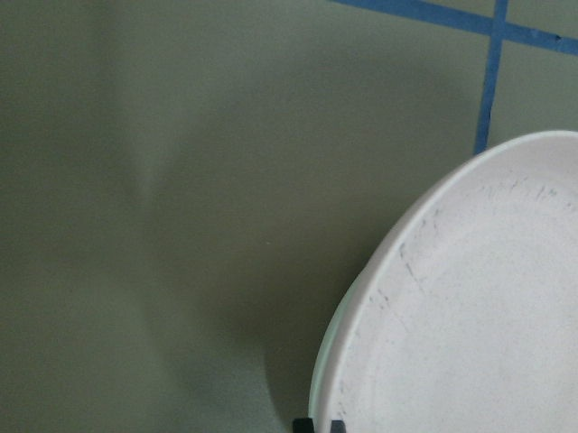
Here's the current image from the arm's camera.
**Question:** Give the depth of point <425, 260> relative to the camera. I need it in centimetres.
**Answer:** approx. 18.7 cm

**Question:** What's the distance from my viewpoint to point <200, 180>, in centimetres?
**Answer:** approx. 19.8 cm

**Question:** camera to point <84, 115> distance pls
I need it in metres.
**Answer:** approx. 0.175 m

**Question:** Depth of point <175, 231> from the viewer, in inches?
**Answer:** approx. 7.8 in

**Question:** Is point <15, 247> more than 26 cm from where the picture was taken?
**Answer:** no

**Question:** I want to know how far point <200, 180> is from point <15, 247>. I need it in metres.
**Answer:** approx. 0.082 m

